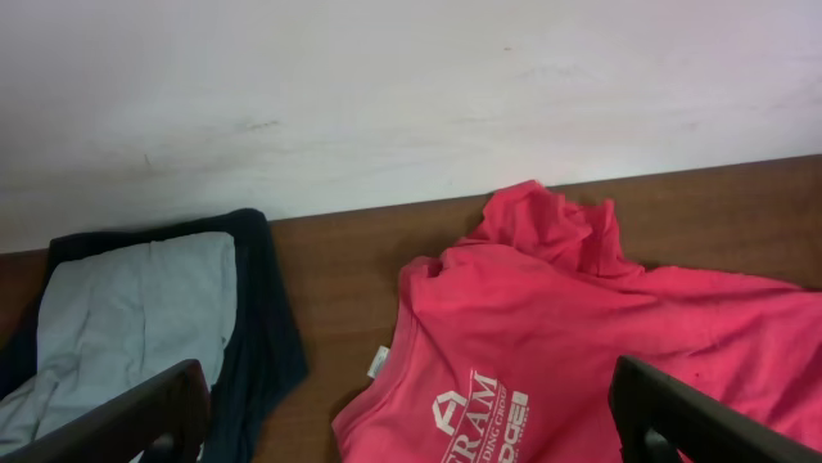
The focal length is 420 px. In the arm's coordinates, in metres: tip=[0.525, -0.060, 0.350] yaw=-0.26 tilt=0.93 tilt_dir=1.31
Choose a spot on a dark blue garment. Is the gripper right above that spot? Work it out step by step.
Dark blue garment: at (263, 362)
Going straight down, the gripper lands at: (407, 431)
Gap right in the picture ≈ -0.148 m
Gap up in the picture ≈ 0.062 m
Picture right, in the arm's axes = (cos(yaw), sin(yaw)) = (cos(-0.26), sin(-0.26)) = (0.966, -0.257)
Picture up, in the arm's axes = (-sin(yaw), cos(yaw)) = (0.257, 0.966)
Move = gap right · picture right + gap up · picture up = -0.148 · (0.966, -0.257) + 0.062 · (0.257, 0.966) = (-0.127, 0.098) m
Target = tip + move = (0.525, -0.060) + (-0.127, 0.098) = (0.398, 0.038) m
Length of the move = √((-0.127)² + 0.098²) = 0.160 m
Lined up (within 0.02 m)? 0.160 ≥ 0.02, so no
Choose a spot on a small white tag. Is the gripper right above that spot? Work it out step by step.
Small white tag: at (378, 362)
Going straight down, the gripper lands at: (407, 431)
Gap right in the picture ≈ -0.032 m
Gap up in the picture ≈ 0.067 m
Picture right, in the arm's axes = (cos(yaw), sin(yaw)) = (cos(-0.26), sin(-0.26)) = (0.966, -0.257)
Picture up, in the arm's axes = (-sin(yaw), cos(yaw)) = (0.257, 0.966)
Move = gap right · picture right + gap up · picture up = -0.032 · (0.966, -0.257) + 0.067 · (0.257, 0.966) = (-0.014, 0.073) m
Target = tip + move = (0.525, -0.060) + (-0.014, 0.073) = (0.511, 0.013) m
Length of the move = √((-0.014)² + 0.073²) = 0.074 m
Lined up (within 0.02 m)? 0.074 ≥ 0.02, so no
